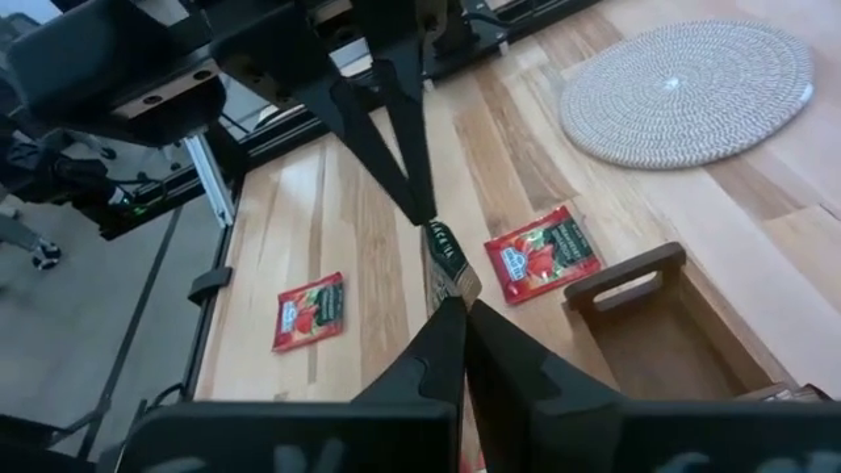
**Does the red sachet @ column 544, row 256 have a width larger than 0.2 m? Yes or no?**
No

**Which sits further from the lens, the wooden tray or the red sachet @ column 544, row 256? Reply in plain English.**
The red sachet is more distant.

